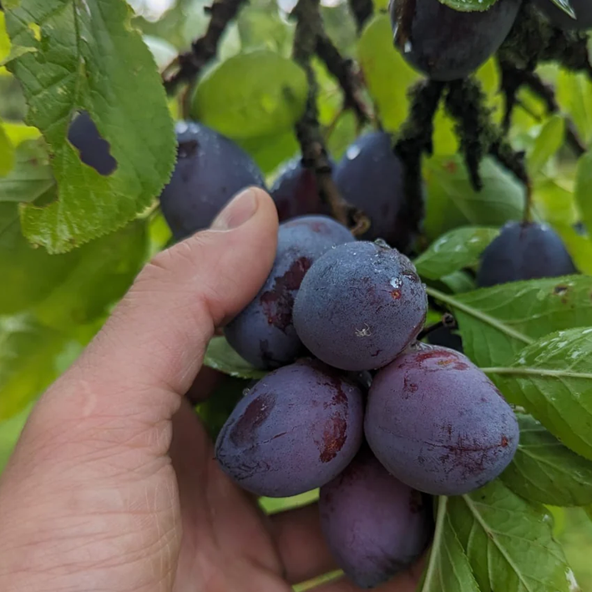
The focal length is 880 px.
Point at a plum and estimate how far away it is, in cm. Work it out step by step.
Location: (439, 422)
Edges: (379, 371), (499, 473)
Size in pixels = √((499 - 379)² + (473 - 371)²) = 157 px
True size ≈ 3.9 cm
Distance from the camera = focal length × true size / size in pixels = 880 × 3.9 / 157 = 21.9 cm
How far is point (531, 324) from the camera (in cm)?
26.3
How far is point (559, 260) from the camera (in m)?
0.293
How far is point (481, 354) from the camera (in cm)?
26.3
